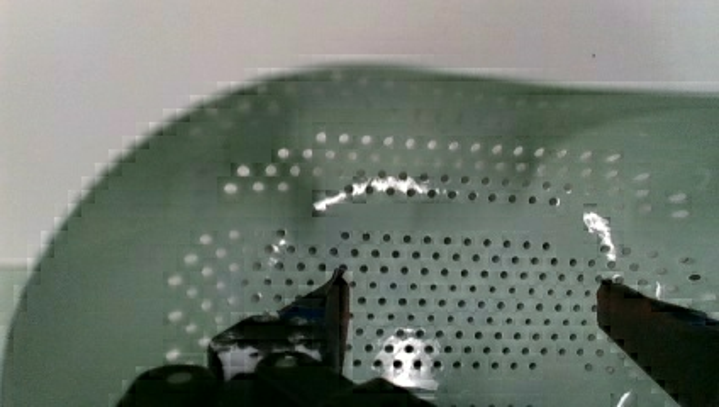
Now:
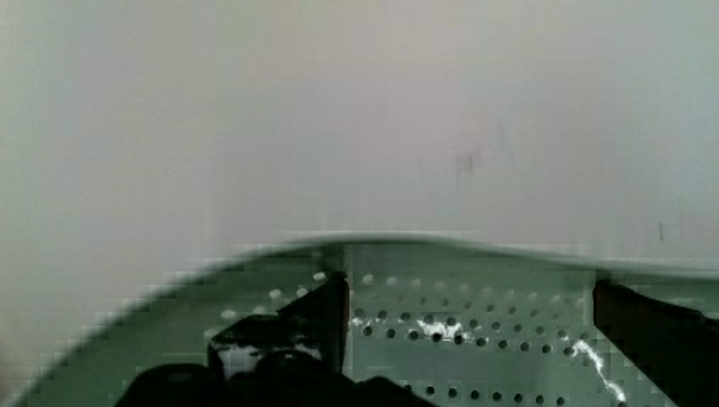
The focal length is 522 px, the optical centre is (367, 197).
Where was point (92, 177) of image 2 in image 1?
out of view
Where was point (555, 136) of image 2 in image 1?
out of view
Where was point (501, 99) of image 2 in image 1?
out of view
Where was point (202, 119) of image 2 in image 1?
out of view
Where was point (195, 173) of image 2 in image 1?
out of view
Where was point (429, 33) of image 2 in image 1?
out of view
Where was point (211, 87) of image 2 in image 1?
out of view
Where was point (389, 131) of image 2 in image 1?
out of view
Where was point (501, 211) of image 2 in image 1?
out of view
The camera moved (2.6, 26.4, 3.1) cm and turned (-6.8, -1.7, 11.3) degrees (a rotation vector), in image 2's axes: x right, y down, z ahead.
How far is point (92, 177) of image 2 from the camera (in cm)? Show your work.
In image 1: out of view, so can't triangulate
Estimated depth ≈ 19.0 cm
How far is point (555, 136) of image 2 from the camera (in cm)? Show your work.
In image 1: out of view, so can't triangulate
Estimated depth ≈ 17.0 cm
